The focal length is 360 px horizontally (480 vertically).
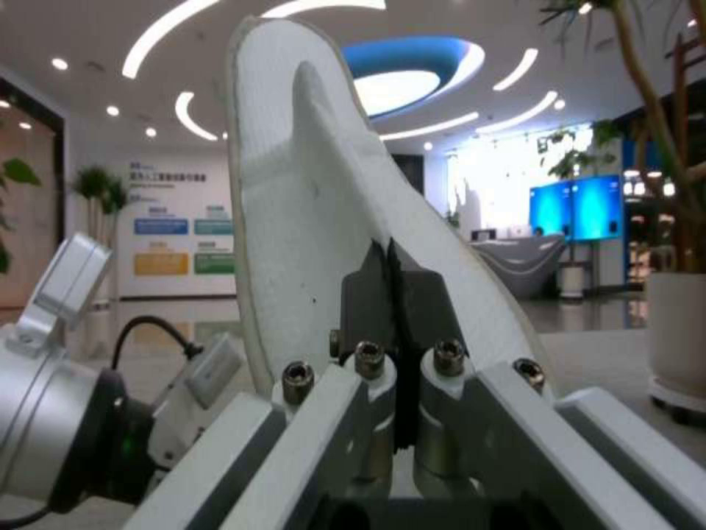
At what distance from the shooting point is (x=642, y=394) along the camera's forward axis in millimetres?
1834

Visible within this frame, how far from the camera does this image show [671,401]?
161.5 cm

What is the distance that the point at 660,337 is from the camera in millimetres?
1656
